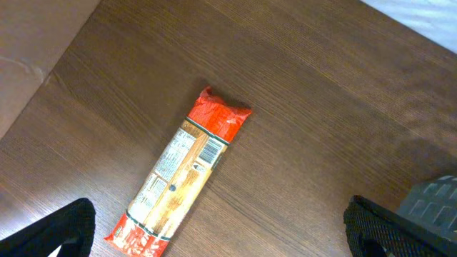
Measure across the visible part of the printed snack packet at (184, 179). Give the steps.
Physical size ≈ 8.2 cm
Edges: (157, 161), (200, 190)
Size in pixels = √((200 − 157)² + (190 − 161)²) = 52 px
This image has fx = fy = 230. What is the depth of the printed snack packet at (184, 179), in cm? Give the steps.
Depth = focal length × physical size / size in pixels = 230 × 8.2 / 52 = 36.3 cm
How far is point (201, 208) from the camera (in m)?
0.386
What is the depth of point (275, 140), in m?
0.388
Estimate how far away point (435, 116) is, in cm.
37.4
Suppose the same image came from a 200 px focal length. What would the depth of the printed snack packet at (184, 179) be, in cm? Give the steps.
Depth = focal length × physical size / size in pixels = 200 × 8.2 / 52 = 31.5 cm
